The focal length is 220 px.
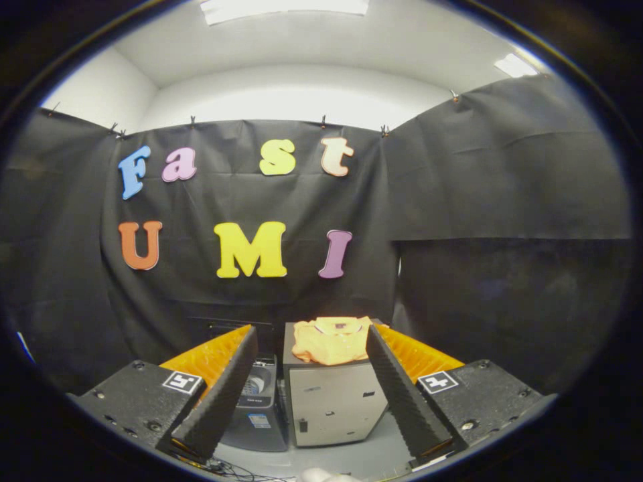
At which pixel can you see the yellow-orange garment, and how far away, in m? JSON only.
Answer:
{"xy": [331, 339], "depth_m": 0.620}

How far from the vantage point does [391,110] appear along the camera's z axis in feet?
3.985

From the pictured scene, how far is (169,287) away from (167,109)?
4.599ft

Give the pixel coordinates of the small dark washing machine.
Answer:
(259,408)

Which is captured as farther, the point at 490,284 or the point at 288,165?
the point at 288,165

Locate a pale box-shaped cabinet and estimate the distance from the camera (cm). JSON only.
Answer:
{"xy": [336, 402], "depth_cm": 50.5}

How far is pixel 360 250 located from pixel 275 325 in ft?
2.191

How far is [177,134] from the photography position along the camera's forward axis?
94.0 cm

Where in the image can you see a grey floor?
(376, 455)

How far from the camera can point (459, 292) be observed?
73.4cm

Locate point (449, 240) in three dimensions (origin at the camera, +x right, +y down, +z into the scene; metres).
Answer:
(0.550, -0.003, 0.809)

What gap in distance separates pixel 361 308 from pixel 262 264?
61.1cm

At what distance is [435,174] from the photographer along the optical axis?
32.69 inches

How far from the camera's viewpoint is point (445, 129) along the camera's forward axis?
71.4cm

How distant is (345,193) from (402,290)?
68.3 cm

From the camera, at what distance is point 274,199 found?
106.8 cm

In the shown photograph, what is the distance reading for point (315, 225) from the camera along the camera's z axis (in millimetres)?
1119

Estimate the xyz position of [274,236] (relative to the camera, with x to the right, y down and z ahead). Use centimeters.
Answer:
(-23.5, -2.5, 106.1)

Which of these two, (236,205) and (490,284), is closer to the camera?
(490,284)

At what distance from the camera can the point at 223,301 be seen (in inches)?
39.75
